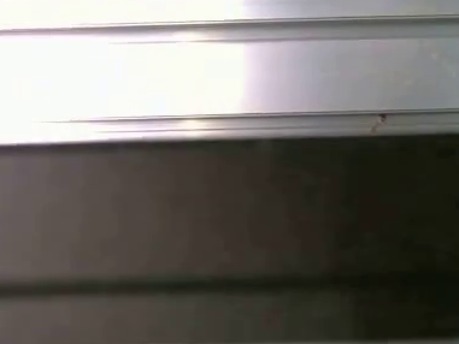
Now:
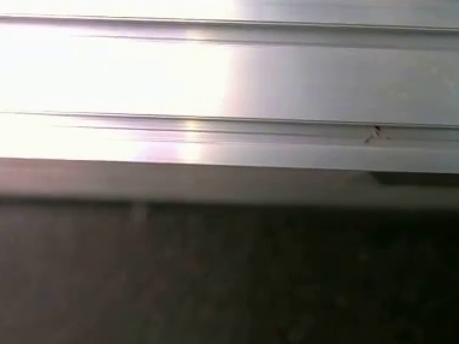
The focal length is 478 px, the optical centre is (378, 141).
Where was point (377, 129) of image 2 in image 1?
[382, 117]
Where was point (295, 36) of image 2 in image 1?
[295, 32]
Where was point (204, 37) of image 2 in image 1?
[206, 38]
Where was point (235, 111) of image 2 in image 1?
[242, 107]
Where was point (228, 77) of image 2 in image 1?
[233, 75]
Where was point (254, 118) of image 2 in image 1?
[260, 113]
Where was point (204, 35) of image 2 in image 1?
[206, 36]
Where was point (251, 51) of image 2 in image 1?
[252, 48]
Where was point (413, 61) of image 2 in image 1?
[411, 50]
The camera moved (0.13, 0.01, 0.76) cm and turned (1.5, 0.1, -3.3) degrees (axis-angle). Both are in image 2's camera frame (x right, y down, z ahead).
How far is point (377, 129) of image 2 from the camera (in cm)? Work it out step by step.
Same point in image 1: (382, 117)
Lens distortion: small
Without the rotation = (382, 117) rotated by (-1.5, -0.1, 3.3) degrees = (382, 130)
Parallax in x = 382 - 377 = 5 px, too small to triangulate
Depth ~ 20.7 cm
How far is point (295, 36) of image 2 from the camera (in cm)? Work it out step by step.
Same point in image 1: (295, 32)
Lens distortion: small
Without the rotation = (295, 32) rotated by (-1.5, -0.1, 3.3) degrees = (301, 40)
Parallax in x = 301 - 295 = 6 px, too small to triangulate
Depth ~ 20.3 cm
